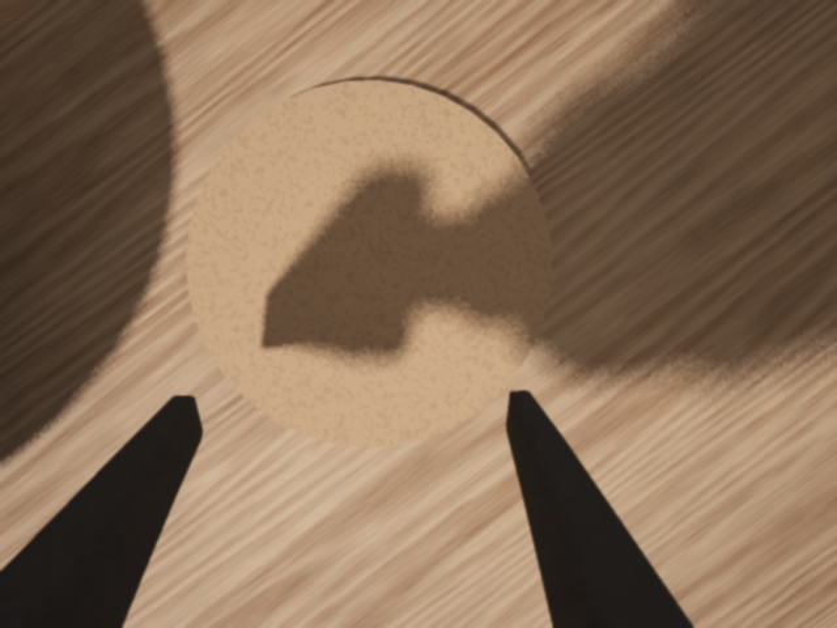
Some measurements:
(1) How far forward until the jaws are level with point column 522, row 338? Measure in inches. No need to be exact.
Solution: About 1 inch
(2) wrist camera vertical offset from the gripper axis to point column 702, row 539
Measure in inches. No need to be exact.
Solution: Down 2 inches
(3) Left or right of the claw is point column 645, row 62?
Solution: Right
